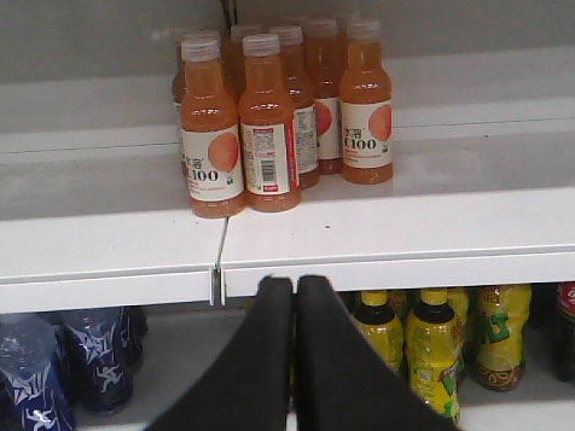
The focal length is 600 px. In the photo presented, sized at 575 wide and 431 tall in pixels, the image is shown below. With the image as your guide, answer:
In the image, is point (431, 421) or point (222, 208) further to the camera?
point (222, 208)

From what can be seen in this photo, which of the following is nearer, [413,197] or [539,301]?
[413,197]

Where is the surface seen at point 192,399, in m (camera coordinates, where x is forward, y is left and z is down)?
(0.076, 0.012, 0.023)

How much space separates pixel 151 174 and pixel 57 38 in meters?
0.24

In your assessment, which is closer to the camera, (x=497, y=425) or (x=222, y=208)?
(x=222, y=208)

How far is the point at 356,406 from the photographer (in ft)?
0.24

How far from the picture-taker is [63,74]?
2.788 feet

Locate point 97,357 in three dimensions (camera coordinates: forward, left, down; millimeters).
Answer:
(804, 249, 186)

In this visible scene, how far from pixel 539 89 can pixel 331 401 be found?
2.894 feet

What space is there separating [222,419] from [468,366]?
83.6 cm

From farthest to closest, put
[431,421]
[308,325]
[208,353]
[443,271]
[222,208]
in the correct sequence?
[208,353] → [222,208] → [443,271] → [308,325] → [431,421]

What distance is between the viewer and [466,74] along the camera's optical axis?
2.785ft

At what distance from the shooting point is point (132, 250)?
62.9 cm

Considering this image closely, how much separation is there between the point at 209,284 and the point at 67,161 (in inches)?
16.46

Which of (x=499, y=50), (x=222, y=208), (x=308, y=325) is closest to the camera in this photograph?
(x=308, y=325)

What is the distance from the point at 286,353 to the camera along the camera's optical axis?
3.56 inches

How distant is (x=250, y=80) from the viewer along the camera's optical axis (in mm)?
641

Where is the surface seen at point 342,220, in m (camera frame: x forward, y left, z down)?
(0.660, -0.060, 0.006)

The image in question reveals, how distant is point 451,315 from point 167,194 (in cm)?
37.3

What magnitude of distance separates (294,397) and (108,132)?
32.71 inches

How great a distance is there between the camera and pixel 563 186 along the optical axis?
70.1cm

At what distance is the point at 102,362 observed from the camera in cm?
81.1

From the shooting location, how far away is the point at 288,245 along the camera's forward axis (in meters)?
0.62
